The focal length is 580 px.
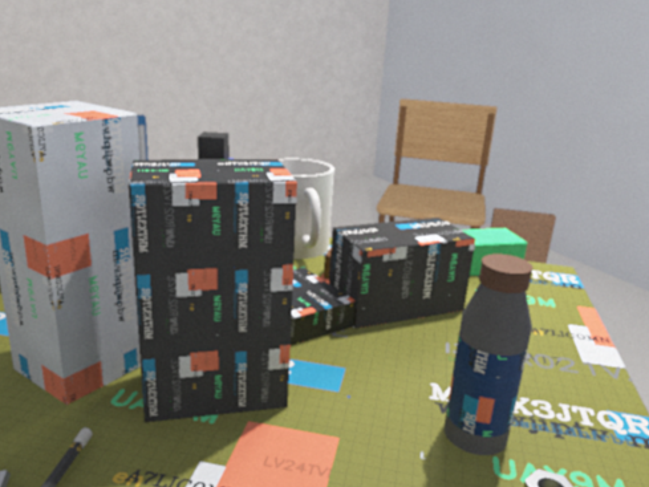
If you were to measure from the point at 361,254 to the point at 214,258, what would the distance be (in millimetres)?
175

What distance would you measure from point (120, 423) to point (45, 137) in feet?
0.634

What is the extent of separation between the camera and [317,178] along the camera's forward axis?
65.2 cm

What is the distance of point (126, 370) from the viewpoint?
1.457 ft

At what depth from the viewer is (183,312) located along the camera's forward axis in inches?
14.62

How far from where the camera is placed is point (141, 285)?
358 millimetres

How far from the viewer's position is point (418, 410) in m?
0.426

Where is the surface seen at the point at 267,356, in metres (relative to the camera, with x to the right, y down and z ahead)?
(-0.039, 0.077, 0.399)

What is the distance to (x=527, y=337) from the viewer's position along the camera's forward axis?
361 millimetres

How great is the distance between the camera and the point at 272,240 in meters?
0.369

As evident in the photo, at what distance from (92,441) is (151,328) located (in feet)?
0.277

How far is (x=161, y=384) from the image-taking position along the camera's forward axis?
0.386 metres

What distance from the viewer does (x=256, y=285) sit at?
378mm

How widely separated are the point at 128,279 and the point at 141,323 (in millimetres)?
67

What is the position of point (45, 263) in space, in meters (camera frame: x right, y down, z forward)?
(-0.178, 0.013, 0.369)

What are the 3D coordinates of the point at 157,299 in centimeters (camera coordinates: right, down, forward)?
(-10.5, 3.5, 36.4)
